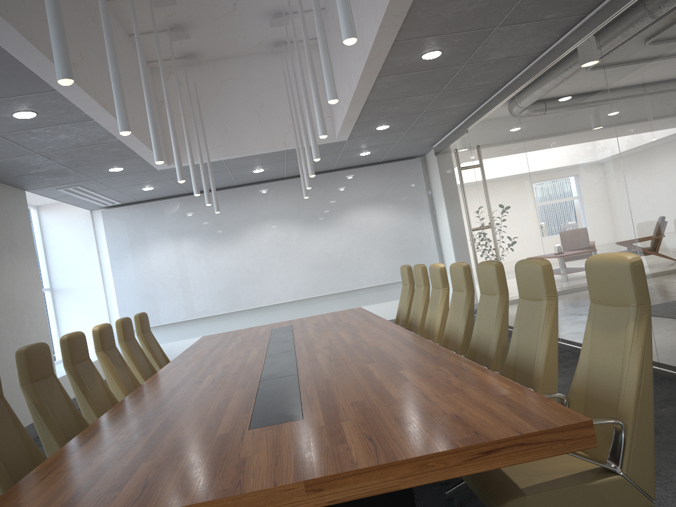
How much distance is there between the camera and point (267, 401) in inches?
130

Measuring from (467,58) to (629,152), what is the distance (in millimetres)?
1942

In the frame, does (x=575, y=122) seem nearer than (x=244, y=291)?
Yes

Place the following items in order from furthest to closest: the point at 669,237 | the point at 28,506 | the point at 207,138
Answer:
the point at 207,138 > the point at 669,237 > the point at 28,506

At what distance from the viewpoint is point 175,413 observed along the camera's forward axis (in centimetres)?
344

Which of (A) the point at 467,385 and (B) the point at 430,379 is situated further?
(B) the point at 430,379

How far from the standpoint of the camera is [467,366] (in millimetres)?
3313

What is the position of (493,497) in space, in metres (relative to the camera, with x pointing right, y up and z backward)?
(0.70, -1.11, -2.65)

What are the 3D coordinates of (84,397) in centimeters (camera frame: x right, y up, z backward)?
(-208, -118, -480)

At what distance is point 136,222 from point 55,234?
166 centimetres

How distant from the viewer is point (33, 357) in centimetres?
414

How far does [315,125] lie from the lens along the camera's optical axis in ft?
29.9

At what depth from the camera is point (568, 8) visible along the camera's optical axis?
209 inches

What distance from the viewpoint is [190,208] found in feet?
38.9

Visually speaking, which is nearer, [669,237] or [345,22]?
[345,22]

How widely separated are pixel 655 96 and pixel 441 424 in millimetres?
3974

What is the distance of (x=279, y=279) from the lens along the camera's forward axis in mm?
11984

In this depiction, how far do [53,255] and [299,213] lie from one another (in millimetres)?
5009

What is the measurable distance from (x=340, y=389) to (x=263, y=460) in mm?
1068

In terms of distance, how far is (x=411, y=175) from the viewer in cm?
1229

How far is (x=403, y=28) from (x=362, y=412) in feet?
11.8

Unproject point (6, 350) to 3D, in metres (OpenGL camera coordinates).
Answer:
(-4.23, -1.24, -7.49)

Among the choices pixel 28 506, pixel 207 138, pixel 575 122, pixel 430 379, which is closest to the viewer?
pixel 28 506
